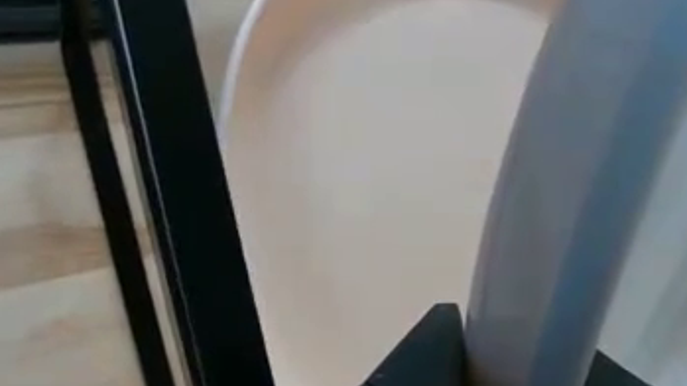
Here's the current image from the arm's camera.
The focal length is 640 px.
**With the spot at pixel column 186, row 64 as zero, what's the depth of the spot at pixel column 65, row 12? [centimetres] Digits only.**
12.6

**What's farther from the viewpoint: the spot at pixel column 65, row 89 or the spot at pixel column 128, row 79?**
spot at pixel column 65, row 89

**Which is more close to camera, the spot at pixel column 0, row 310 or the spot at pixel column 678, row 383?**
spot at pixel column 678, row 383

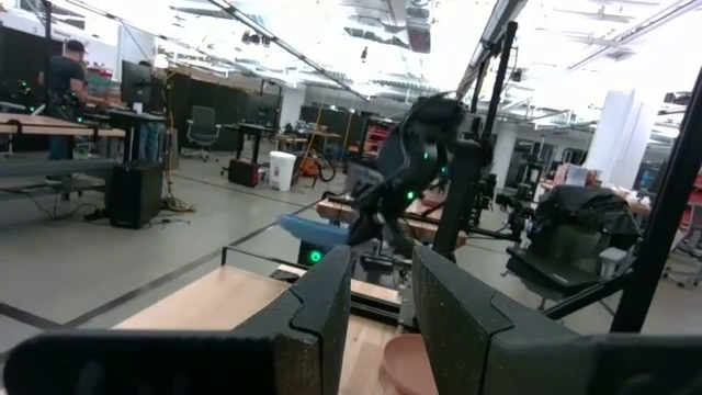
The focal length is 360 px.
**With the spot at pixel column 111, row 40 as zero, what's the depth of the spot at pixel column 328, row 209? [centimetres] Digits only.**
-318.3

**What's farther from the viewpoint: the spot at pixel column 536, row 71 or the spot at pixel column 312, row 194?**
spot at pixel column 312, row 194

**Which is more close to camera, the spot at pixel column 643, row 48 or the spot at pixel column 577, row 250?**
spot at pixel column 577, row 250

